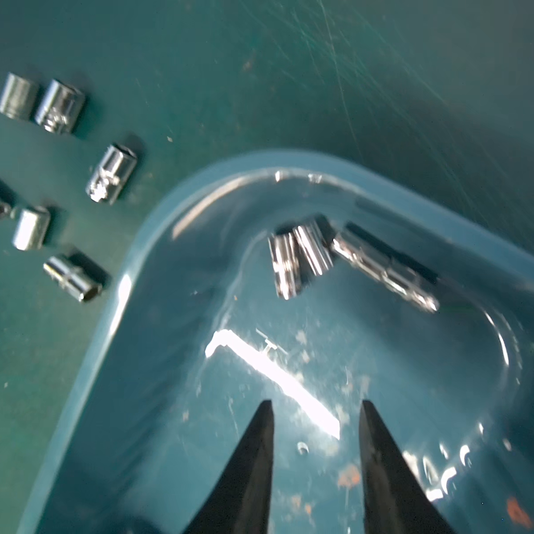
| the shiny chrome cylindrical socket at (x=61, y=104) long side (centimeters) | 2 |
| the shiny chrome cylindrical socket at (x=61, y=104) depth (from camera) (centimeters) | 14 |
